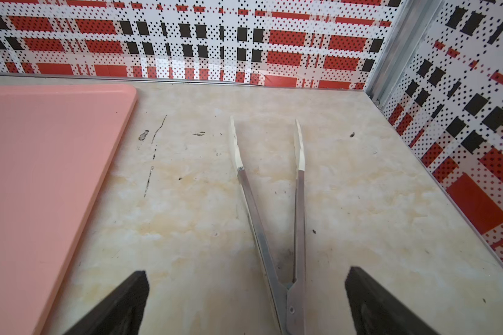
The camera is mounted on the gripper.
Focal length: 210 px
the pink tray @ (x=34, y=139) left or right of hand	left
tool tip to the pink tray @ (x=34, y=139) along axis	19.0 cm
